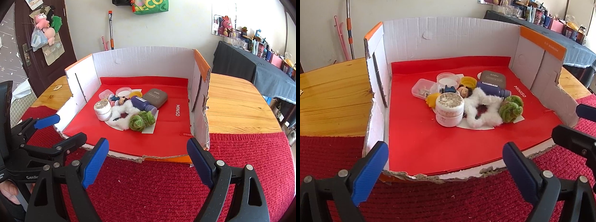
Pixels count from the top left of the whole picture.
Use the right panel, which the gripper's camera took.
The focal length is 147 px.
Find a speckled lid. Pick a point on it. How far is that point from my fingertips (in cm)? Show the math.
Where the fingertips would meet: at (445, 140), depth ≈ 13.1 cm
Speckled lid: at (450, 108), depth ≈ 16.6 cm
Forward = object depth − fingertip depth = 16.6 − 13.1 = 3.5 cm
Right of the fingertips ≈ 0.6 cm
Down from the fingertips ≈ -2.7 cm
Straight-line distance = √(forward² + right² + down²) = √(3.5² + 0.6² + (-2.7)²) = 4.5 cm
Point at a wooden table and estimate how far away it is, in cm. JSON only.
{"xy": [325, 94], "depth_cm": 23.0}
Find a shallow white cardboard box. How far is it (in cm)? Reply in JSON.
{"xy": [450, 37], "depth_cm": 24.6}
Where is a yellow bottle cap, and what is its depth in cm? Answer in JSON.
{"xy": [468, 81], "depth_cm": 25.3}
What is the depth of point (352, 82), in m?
0.261
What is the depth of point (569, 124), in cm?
16.8
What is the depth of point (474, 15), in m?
1.083
